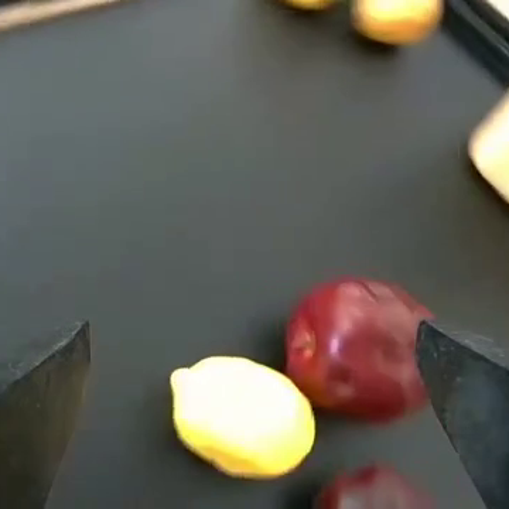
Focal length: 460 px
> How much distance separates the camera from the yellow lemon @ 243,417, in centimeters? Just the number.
19.6
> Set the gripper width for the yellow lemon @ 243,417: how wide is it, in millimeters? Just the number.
65
